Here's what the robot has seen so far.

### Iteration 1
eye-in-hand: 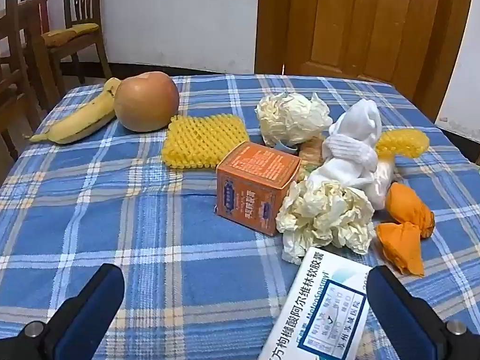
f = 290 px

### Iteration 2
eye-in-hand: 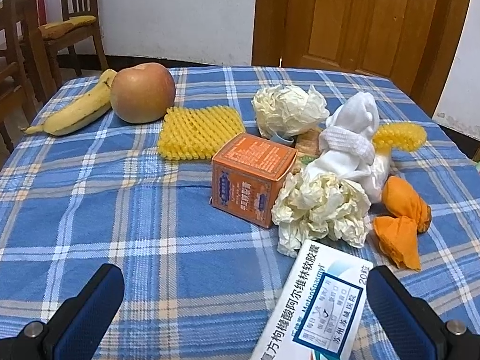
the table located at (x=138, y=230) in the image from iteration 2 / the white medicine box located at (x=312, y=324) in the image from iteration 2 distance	14 centimetres
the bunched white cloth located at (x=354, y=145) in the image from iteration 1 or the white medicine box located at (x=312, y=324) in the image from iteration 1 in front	the white medicine box
